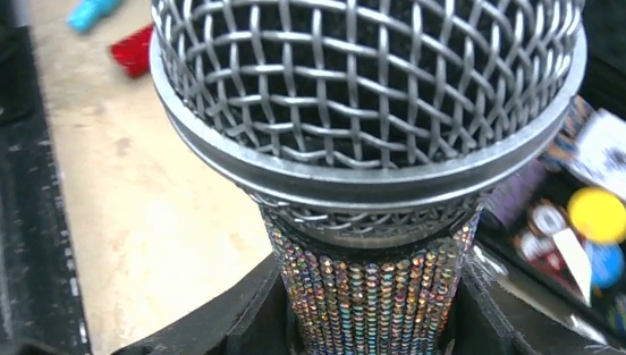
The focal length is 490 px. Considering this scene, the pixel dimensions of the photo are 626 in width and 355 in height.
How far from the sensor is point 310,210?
6.7 centimetres

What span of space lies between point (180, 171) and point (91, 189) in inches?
3.67

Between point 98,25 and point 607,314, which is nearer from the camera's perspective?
point 607,314

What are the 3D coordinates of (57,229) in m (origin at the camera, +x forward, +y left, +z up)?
(0.517, 0.249, -0.052)

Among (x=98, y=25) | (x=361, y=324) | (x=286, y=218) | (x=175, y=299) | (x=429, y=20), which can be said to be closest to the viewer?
(x=429, y=20)

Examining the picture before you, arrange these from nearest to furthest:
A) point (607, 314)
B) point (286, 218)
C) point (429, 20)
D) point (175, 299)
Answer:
point (429, 20) < point (286, 218) < point (607, 314) < point (175, 299)

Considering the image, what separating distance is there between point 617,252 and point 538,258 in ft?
0.228

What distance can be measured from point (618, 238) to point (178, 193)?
418 mm

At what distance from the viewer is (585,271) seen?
1.291ft

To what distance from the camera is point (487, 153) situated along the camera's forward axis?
5.9cm

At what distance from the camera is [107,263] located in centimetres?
49.7

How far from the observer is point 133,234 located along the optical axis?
50.4 centimetres

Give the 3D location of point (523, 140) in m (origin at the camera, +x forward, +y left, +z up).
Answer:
(0.059, -0.026, 0.005)

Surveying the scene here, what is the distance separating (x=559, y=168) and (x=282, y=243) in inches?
16.43

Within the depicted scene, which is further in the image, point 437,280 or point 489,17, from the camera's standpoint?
point 437,280

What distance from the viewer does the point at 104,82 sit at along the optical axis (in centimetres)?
58.7

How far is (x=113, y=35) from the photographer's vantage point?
24.14 inches

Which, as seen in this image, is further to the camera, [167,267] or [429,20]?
[167,267]

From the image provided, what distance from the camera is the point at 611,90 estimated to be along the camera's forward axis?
17.30 inches

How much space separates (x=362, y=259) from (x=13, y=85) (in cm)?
62.4

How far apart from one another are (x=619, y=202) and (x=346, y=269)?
0.425 metres

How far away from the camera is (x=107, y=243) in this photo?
505 millimetres

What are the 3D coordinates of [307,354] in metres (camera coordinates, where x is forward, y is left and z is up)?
(0.073, 0.001, -0.026)
